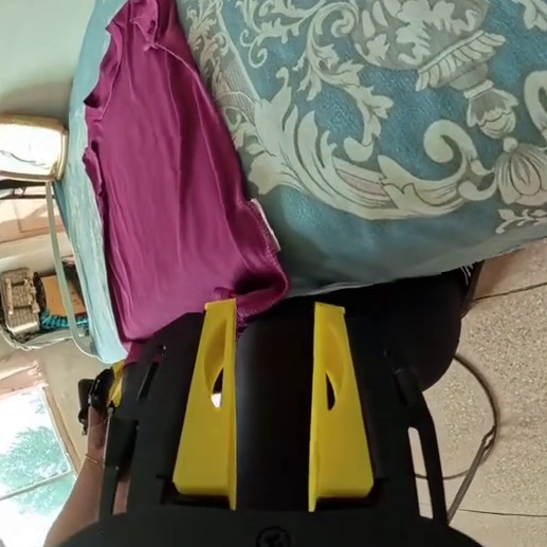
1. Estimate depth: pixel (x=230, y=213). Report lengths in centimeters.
28.2
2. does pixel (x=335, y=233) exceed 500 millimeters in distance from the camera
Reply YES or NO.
NO
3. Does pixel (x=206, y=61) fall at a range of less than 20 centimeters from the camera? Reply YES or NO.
NO
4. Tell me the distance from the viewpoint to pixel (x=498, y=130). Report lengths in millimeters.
123
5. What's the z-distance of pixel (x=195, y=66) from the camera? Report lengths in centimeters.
32.2
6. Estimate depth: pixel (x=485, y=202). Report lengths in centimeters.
15.5
